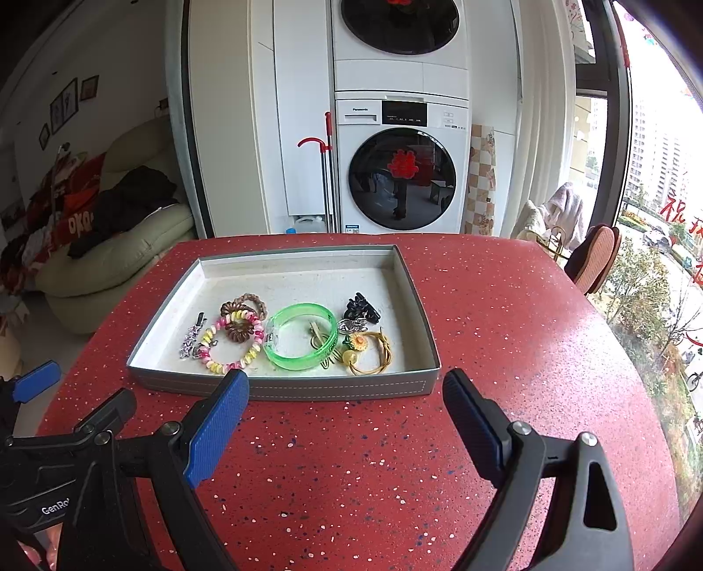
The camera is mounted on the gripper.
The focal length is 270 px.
I need to know: is the point at (521, 102) over 50 centimeters from the camera?
A) No
B) Yes
B)
What depth would a depth sensor at the camera report for the point at (171, 234)?
A) 86 centimeters
B) 50 centimeters
A)
How far is the point at (387, 437) from the point at (521, 102)?
A) 734 centimeters
B) 159 centimeters
C) 265 centimeters
D) 441 centimeters
B)
Is the point at (402, 334) or is the point at (387, 437) the farther one from the camera?
A) the point at (402, 334)
B) the point at (387, 437)
A)
Give the depth of the point at (147, 118) relative to the camera.
A) 183 centimeters
B) 128 centimeters
B)
need distance the point at (402, 334) to the point at (171, 234)
A) 22 centimeters
B) 10 centimeters
C) 46 centimeters
D) 98 centimeters
D)
